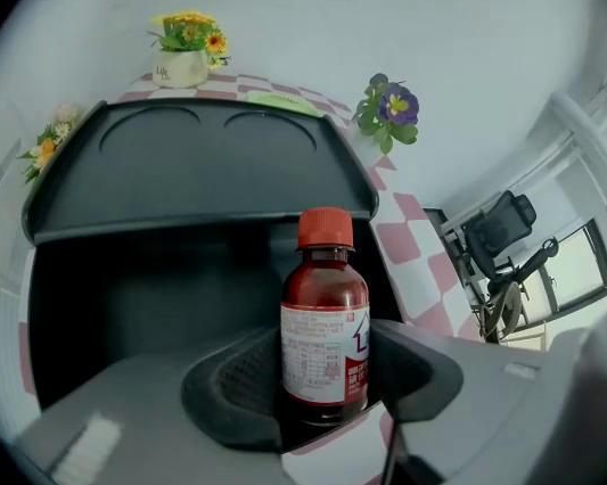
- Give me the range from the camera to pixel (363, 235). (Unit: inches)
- 5.5 inches
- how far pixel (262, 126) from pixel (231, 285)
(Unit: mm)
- 142 millimetres
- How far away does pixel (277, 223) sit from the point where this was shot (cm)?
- 11.2 centimetres
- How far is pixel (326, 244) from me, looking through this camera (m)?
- 0.084 metres
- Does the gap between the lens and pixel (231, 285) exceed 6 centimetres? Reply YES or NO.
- YES
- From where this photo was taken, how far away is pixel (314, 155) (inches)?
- 5.9 inches
